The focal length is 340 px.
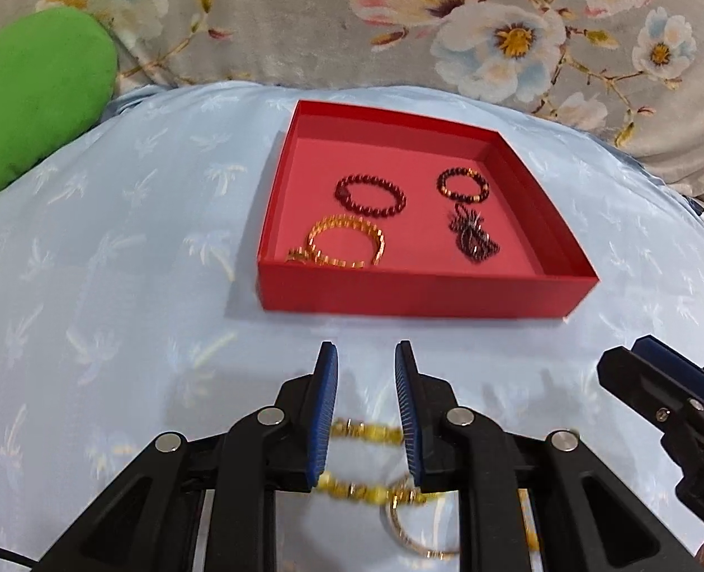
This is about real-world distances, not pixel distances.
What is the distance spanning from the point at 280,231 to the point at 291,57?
1.154 feet

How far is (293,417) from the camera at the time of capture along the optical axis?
0.084 meters

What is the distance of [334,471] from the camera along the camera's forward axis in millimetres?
162

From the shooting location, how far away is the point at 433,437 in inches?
2.98

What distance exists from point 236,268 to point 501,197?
28.5 centimetres

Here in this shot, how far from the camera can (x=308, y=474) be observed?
6.9 cm

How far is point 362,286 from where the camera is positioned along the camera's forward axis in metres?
0.197

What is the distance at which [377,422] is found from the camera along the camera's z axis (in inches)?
7.16

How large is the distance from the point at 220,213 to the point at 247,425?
224 mm

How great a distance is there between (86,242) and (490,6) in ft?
1.875

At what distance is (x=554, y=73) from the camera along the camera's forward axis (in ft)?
1.401

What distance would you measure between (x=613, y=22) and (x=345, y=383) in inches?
25.32

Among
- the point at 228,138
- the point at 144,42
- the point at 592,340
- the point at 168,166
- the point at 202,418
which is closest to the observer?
the point at 202,418

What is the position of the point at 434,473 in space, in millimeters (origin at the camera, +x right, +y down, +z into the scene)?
(18, 42, 66)

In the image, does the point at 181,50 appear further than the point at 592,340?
Yes

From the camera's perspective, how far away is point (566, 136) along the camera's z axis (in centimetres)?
45.4

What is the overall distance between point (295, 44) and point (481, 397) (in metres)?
0.509

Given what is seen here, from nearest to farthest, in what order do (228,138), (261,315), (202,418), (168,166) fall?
(202,418)
(261,315)
(168,166)
(228,138)

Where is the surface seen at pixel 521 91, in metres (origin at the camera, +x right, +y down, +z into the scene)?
(0.294, -0.333, 0.473)

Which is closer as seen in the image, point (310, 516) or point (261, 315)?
point (310, 516)

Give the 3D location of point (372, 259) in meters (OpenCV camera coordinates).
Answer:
(0.016, -0.020, 0.259)

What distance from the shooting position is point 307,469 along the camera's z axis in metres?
0.069

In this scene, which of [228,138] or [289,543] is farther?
[228,138]
